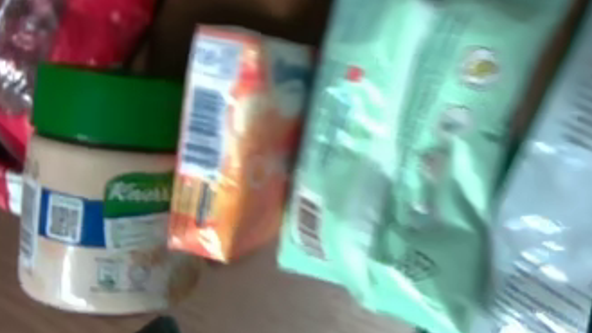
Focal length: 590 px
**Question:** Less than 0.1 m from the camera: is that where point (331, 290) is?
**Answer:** no

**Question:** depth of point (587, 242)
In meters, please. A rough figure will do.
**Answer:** 0.17 m

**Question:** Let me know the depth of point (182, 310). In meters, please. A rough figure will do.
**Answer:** 0.27 m

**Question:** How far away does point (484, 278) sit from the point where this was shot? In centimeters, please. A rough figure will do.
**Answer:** 19 cm

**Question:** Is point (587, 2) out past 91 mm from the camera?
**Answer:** yes

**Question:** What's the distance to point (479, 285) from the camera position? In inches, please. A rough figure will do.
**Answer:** 8 in

